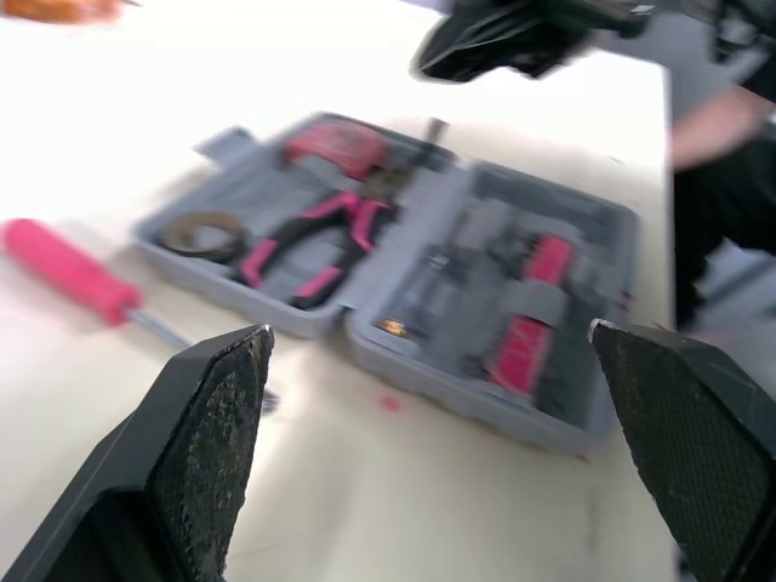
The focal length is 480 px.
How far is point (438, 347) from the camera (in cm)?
21.2
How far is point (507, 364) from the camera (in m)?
0.20
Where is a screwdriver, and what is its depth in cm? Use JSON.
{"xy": [36, 247], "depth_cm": 22.8}
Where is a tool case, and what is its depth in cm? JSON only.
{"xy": [473, 302], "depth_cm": 24.0}
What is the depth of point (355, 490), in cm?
17.7
